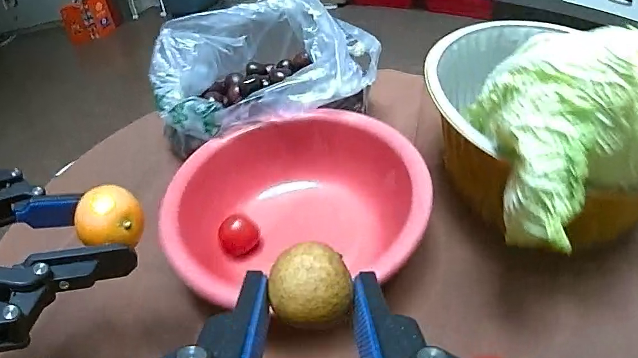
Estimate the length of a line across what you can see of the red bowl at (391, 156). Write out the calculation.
Real size ≈ 19.4 cm
Edges: (158, 229), (431, 182)
Size in pixels = sqrt((431 - 158)^2 + (229 - 182)^2) = 277 px
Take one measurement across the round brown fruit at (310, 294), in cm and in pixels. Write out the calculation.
Real size ≈ 2.7 cm
Edges: (310, 241), (310, 328)
Size in pixels = 328 - 241 = 87 px
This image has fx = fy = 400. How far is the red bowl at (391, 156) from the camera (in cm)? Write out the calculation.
Depth = focal length * real size / size in pixels = 400 * 19.4 / 277 = 28.0 cm
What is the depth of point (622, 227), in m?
0.240
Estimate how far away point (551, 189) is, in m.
0.163
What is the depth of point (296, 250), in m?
0.120
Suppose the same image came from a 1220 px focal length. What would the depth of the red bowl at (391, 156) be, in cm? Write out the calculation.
Depth = focal length * real size / size in pixels = 1220 * 19.4 / 277 = 85.4 cm
